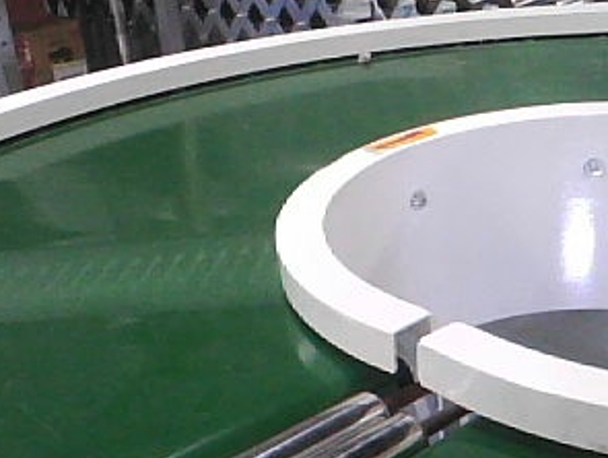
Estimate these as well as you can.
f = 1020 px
I'd like the distance from the camera to the point at 254,137. Give it in m. Leave out the unit.
=> 1.272
I'd like the distance from the camera to the point at 398,38. Give it in m. Leave out the unit.
=> 1.609
I'd like the distance from the camera to the point at 266,75. Give it in m. Leave out the unit.
=> 1.573
I'd like the distance from the camera to the point at 404,419. Give it in m. Leave out the unit.
=> 0.635
I'd like the distance from the camera to the point at 320,269. Give it in m. Leave out the unit.
=> 0.757
I'd like the distance from the camera to the point at 547,320. Give it in m. Leave out the unit.
=> 1.091
